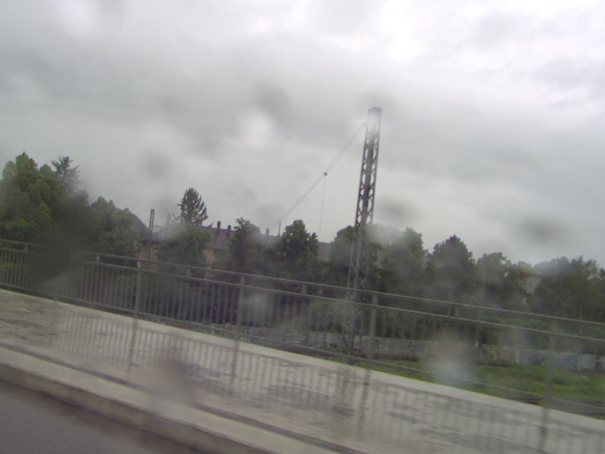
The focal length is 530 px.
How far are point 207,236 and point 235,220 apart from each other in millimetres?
11980

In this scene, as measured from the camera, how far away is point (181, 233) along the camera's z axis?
246 feet

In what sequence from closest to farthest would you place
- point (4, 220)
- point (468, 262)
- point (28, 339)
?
1. point (28, 339)
2. point (4, 220)
3. point (468, 262)

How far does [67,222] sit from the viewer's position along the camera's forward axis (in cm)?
6829

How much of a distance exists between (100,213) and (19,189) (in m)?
10.8

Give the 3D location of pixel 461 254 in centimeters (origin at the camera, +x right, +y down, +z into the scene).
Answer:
(2350, 414, 8419)

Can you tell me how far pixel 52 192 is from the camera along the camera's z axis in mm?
66852

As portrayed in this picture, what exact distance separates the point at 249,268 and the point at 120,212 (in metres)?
23.0

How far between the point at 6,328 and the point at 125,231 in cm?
6885

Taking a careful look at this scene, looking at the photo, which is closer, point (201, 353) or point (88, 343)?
point (88, 343)

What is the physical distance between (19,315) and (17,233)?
6015 cm

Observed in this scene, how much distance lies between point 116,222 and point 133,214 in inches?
121

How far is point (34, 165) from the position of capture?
67141 mm

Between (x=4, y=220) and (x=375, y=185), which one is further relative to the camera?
(x=4, y=220)

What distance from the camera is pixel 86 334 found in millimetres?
7937

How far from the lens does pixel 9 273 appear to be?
12.0 meters

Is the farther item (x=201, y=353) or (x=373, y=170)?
(x=373, y=170)

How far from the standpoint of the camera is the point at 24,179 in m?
64.3

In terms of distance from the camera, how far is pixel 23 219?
6250 centimetres

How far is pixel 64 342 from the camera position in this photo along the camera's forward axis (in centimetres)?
696

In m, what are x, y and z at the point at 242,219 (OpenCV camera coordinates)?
(-7.79, -0.92, 67.91)

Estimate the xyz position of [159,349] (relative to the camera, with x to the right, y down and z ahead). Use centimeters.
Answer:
(-214, 175, 763)

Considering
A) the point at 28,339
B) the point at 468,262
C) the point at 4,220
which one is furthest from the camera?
the point at 468,262
